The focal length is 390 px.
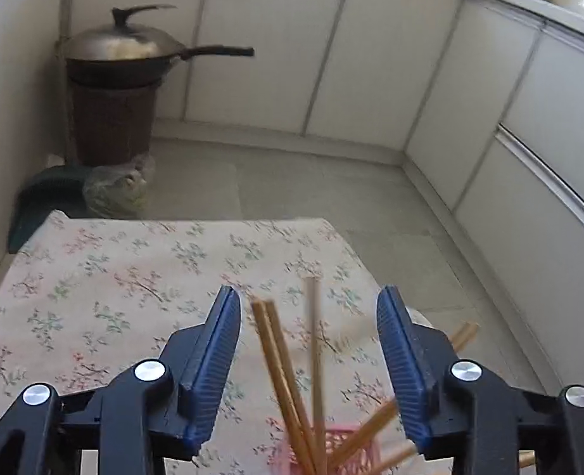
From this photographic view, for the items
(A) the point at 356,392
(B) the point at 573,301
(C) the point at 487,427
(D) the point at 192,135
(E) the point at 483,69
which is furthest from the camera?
(D) the point at 192,135

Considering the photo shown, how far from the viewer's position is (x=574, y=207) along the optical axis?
0.705 meters

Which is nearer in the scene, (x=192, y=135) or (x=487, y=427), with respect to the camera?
(x=487, y=427)

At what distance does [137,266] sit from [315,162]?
3.220 feet

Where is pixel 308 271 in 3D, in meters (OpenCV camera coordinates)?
(0.023, 0.047, 0.550)

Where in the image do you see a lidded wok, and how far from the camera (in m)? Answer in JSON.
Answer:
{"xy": [121, 47], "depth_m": 0.738}

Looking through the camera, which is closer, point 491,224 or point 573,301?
point 573,301

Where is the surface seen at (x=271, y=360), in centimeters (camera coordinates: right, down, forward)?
(-1.4, 8.3, 25.5)

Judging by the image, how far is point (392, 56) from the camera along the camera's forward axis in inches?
45.09

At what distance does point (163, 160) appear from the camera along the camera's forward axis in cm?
113.5

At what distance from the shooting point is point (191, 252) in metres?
0.515

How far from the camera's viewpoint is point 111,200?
76.9 centimetres

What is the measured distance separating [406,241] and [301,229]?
618mm

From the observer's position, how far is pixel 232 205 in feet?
3.519

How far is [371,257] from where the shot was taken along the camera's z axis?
1.041 metres

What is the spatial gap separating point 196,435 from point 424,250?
44.33 inches

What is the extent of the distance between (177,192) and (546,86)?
1.017 meters

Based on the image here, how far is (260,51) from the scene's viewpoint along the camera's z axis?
1069 mm
